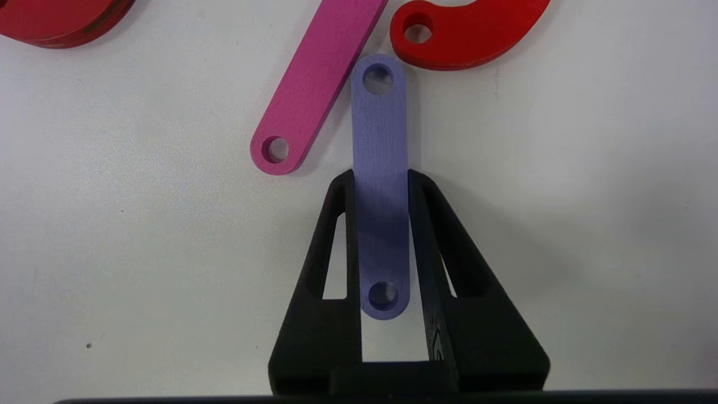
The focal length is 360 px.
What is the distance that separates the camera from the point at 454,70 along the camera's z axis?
0.12 metres

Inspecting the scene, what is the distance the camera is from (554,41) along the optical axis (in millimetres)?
124

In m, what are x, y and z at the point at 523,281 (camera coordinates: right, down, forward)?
(0.059, 0.029, 0.127)

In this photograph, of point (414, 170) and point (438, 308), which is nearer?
point (438, 308)

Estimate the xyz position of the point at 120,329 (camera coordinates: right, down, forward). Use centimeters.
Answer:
(-8.7, 4.9, 13.4)

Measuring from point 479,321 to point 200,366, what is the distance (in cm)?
10.8

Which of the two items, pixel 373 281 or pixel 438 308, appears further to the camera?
pixel 373 281

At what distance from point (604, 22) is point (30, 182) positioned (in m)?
0.21

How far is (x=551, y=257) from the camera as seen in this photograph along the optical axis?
0.415 ft

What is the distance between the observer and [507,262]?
127 mm

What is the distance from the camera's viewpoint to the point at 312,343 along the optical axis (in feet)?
0.23

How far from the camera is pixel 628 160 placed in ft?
0.41

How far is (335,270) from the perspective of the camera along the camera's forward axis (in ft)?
0.43

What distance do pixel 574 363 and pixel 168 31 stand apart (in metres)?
0.19

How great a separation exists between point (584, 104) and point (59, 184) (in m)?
0.19

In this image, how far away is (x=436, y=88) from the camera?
12.6 centimetres

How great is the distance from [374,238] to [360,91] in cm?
4.8

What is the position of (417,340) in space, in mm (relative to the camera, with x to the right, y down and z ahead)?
(22, 51, 129)

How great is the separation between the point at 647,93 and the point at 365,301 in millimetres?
120

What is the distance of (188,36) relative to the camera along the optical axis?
0.421ft
